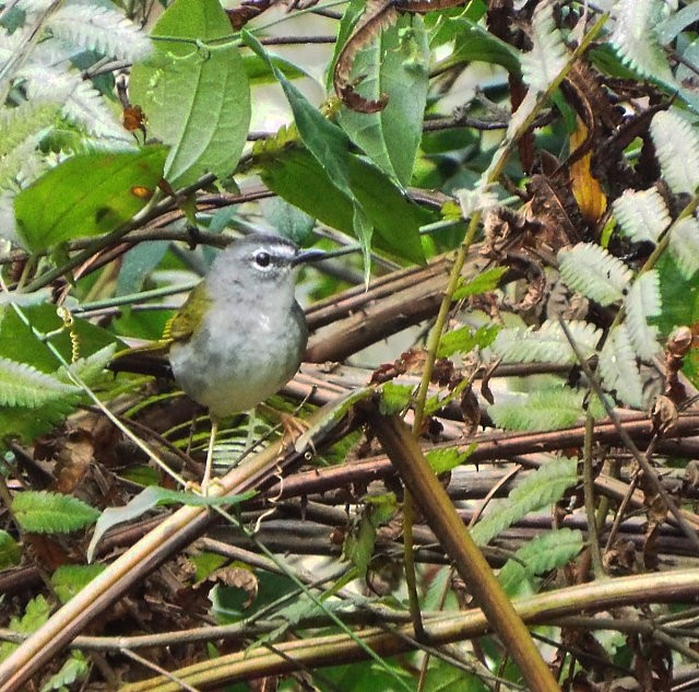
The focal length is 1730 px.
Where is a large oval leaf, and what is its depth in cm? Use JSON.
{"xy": [86, 196], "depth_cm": 52.7}
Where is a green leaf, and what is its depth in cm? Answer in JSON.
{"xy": [403, 93], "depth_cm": 51.5}
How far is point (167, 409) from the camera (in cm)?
68.0
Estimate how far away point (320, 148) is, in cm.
50.5
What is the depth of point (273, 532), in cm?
59.5
